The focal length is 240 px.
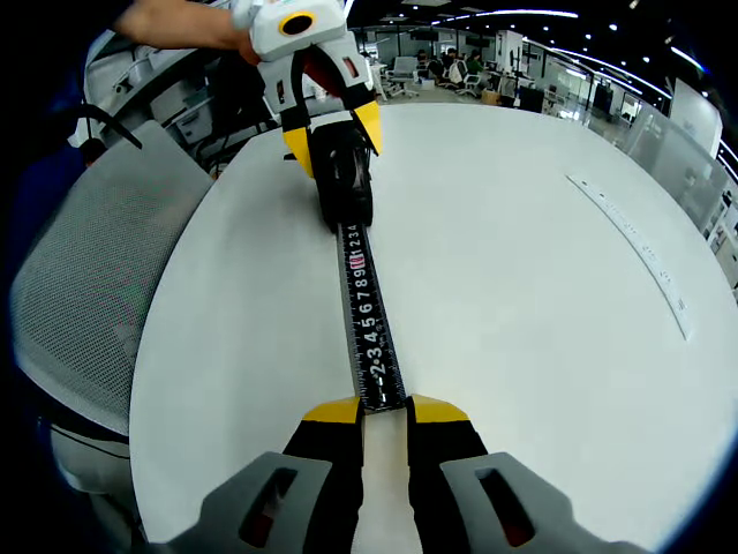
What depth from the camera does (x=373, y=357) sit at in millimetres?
124

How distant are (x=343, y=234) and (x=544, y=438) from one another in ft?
0.662

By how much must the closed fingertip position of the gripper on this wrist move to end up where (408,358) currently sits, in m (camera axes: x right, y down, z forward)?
(0.014, -0.017, 0.015)

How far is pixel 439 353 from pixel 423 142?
1.055 ft

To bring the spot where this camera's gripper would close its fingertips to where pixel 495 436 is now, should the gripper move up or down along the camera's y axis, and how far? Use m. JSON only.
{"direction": "down", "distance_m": 0.023}

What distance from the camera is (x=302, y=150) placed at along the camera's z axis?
177 mm

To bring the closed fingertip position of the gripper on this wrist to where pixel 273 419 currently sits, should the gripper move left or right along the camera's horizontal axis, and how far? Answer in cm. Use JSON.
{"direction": "left", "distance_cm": 6.7}

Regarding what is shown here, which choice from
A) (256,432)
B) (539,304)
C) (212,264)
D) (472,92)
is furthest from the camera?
(472,92)

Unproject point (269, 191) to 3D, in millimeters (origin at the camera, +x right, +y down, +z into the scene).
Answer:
(-143, -121, 285)

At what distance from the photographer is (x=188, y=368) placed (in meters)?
0.143

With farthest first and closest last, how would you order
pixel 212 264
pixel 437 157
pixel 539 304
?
pixel 437 157, pixel 212 264, pixel 539 304

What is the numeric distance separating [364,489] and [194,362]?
0.154m

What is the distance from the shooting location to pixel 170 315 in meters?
0.177

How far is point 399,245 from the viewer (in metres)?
0.196

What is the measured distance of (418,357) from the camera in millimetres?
140

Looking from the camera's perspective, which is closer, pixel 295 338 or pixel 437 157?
pixel 295 338

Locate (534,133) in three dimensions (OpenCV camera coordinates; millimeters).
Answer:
(340, -326, 379)

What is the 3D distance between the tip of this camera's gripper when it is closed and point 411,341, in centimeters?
3.7

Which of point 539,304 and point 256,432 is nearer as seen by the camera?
point 256,432

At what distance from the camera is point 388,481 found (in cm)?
9.7

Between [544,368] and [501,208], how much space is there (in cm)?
16.1

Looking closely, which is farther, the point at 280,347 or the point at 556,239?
the point at 556,239

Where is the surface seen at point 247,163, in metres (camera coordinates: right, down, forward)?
(-0.247, -0.226, 0.376)

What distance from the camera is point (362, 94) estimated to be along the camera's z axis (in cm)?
16.4

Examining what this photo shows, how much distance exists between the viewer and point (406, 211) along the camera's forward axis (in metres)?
0.222

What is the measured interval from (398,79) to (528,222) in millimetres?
4848

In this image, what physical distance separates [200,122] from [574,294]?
1654 mm
